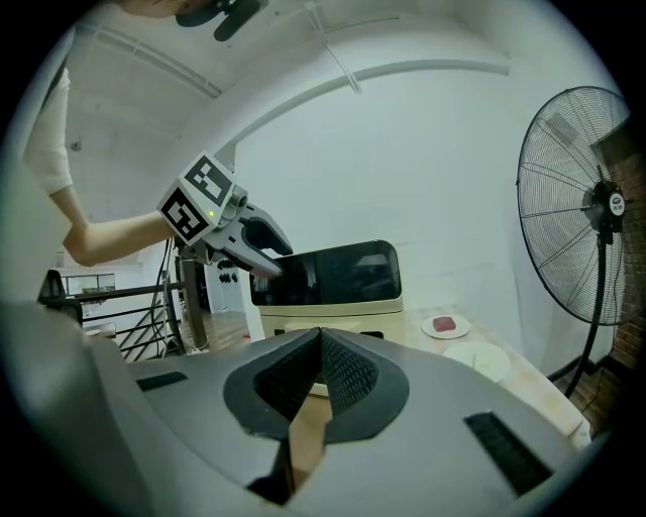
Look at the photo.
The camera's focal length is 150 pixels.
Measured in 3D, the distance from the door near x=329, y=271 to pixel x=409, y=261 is 0.511 m.
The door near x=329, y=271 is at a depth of 0.209 m.
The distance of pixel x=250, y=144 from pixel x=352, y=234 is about 1.052 m.
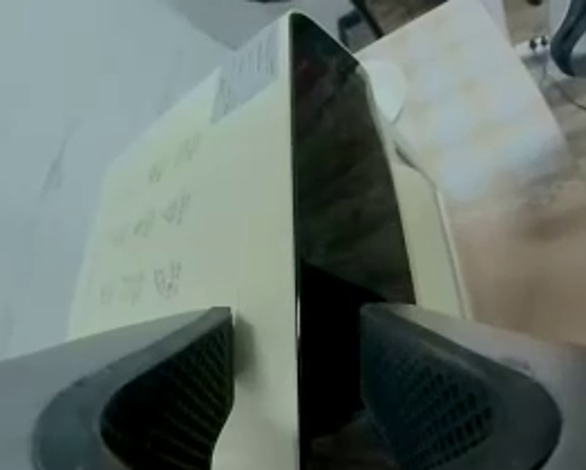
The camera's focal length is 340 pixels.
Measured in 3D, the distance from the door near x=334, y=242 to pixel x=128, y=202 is 0.103 m.
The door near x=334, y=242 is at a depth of 0.121 m.
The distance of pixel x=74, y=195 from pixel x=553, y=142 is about 0.640 m.
